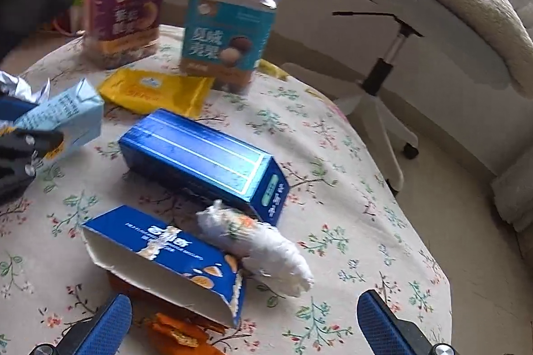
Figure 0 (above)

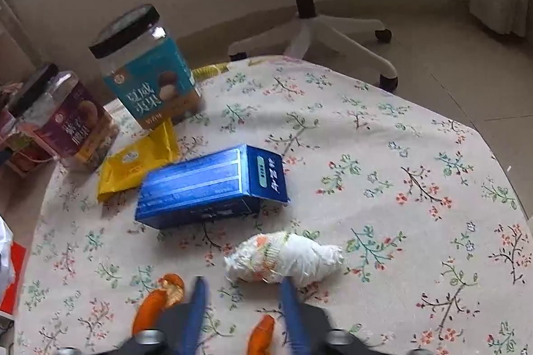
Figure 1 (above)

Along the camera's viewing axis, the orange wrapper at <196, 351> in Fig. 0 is 14.9 cm out.
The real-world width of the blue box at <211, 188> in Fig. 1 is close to 5.8 cm.
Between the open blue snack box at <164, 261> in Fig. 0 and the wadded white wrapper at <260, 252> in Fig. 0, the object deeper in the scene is the wadded white wrapper.
